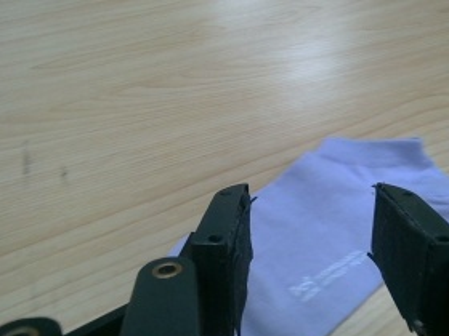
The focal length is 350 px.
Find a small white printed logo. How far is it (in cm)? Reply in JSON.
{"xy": [315, 284], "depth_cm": 16.9}
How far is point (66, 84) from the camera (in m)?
0.252
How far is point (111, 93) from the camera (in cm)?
24.8
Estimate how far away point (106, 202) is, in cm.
19.4
